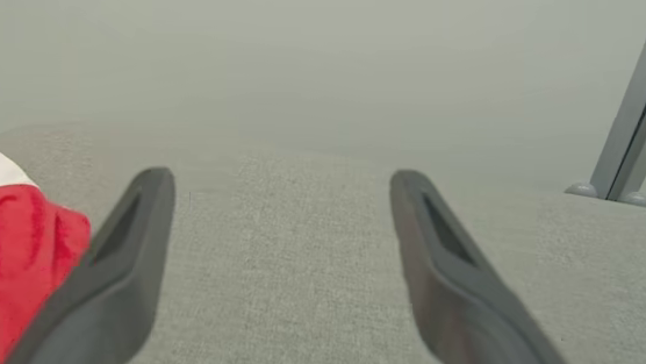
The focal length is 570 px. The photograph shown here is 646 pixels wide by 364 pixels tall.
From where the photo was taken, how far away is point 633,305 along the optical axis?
335 mm

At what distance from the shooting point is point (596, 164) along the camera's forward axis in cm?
75.1

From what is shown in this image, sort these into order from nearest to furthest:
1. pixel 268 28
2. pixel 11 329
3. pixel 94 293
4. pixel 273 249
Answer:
1. pixel 94 293
2. pixel 11 329
3. pixel 273 249
4. pixel 268 28

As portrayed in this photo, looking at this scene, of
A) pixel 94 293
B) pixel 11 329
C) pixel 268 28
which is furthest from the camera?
pixel 268 28

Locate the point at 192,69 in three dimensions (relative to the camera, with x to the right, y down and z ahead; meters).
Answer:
(-0.182, -0.157, 0.773)

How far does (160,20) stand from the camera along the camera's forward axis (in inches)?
29.30

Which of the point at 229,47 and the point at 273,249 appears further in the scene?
the point at 229,47

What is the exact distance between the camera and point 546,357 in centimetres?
7.0

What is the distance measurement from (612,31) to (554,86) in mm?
89

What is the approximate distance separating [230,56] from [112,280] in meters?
0.708

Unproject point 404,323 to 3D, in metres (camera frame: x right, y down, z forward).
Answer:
(0.042, 0.073, 0.298)

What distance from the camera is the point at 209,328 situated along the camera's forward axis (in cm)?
28.0

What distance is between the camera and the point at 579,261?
36.8 cm

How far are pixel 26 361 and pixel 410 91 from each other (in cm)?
70.5

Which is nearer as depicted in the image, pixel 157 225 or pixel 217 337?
pixel 157 225

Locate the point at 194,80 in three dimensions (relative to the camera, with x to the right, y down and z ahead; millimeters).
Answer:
(-180, -142, 780)

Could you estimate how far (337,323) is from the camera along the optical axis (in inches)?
11.52

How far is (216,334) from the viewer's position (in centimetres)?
27.7

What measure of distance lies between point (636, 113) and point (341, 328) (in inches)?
23.31

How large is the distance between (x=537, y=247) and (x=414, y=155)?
411 millimetres

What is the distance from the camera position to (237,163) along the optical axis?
17.43 inches

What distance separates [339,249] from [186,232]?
0.311ft

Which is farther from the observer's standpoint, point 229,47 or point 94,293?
point 229,47
